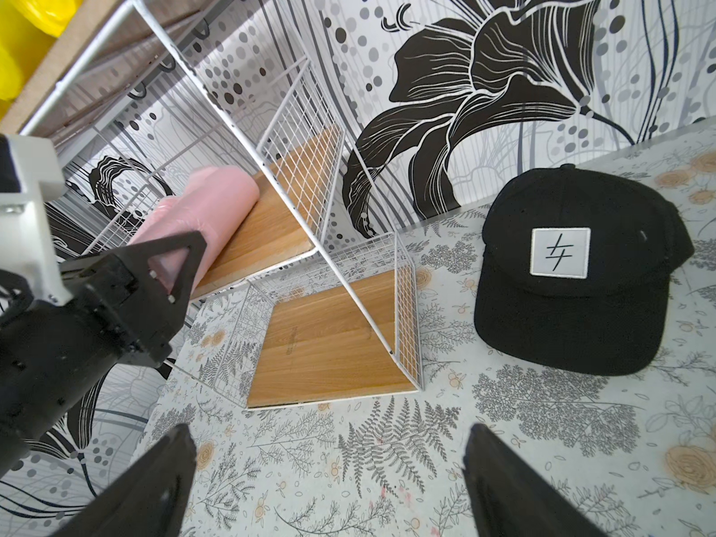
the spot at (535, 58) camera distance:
42 cm.
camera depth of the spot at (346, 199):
58 cm.
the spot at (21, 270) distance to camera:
15 cm.
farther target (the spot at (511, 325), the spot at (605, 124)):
The spot at (605, 124).
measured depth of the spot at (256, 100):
46 cm.
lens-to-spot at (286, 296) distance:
62 cm.
